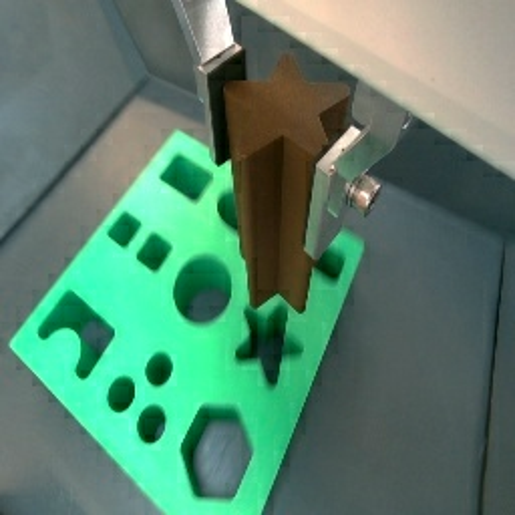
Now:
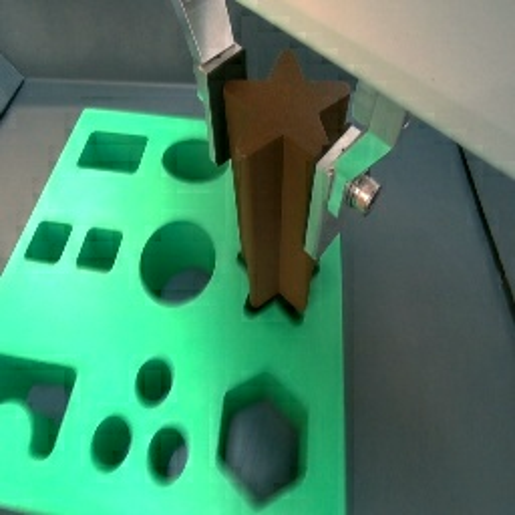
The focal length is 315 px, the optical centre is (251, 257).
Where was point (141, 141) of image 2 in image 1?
[207, 177]
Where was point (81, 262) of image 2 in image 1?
[139, 255]
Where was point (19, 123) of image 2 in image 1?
[135, 111]
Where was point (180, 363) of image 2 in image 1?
[178, 366]
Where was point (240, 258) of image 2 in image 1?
[247, 311]
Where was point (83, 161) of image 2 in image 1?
[163, 175]
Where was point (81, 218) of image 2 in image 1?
[149, 221]
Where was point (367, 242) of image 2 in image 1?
[368, 343]
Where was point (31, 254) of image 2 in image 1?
[110, 233]
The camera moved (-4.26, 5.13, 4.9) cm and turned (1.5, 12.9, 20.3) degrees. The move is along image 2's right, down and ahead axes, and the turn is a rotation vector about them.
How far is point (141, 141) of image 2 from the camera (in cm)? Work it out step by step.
In image 1: (207, 177)
Lens distortion: small, but non-square pixels can throw off triangulation
Depth by eye ≈ 27.6 cm
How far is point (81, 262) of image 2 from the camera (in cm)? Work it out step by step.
In image 1: (139, 255)
Lens distortion: small
Corrected for the turn = (139, 255) rotated by (-1.5, -12.9, -20.3) degrees = (61, 320)
Parallax in y = 320 − 262 = 58 px
Pixels from centre = 320 − 257 = 63 px
Depth = (focal length × move down − pixels from centre × move ahead) ÷ parallax = (315 × 5.13 − 63 × 4.9) ÷ 58 = (1615.95 − 308.7) ÷ 58 = 1307.25 ÷ 58 = 22.5 cm
